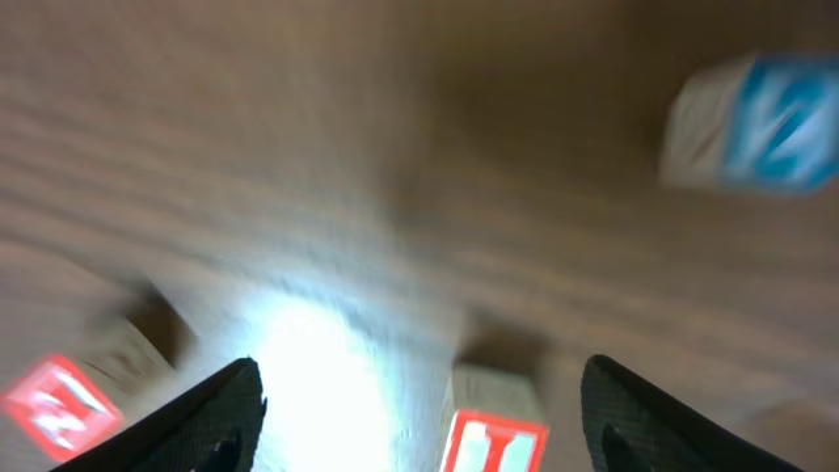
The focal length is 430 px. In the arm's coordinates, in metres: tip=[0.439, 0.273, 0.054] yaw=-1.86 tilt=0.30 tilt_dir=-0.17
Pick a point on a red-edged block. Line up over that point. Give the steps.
Red-edged block: pixel (496, 443)
Where the gripper would land: (422, 305)
Offset right in the image: about 0.024 m
Offset up in the image: about -0.036 m
Image right, in the arm's axes = (cos(yaw), sin(yaw)) = (cos(-1.86), sin(-1.86)) = (-0.285, -0.958)
Image up, in the arm's axes = (-sin(yaw), cos(yaw)) = (0.958, -0.285)
Move = offset right * image right + offset up * image up = 0.024 * (-0.285, -0.958) + (-0.036) * (0.958, -0.285) = (-0.041, -0.013) m
Goal = tip + move = (0.439, 0.273) + (-0.041, -0.013) = (0.398, 0.260) m
Length of the move = sqrt((-0.041)^2 + (-0.013)^2) = 0.043 m
Lined up already (within 0.02 m)? 0.043 >= 0.02, so no
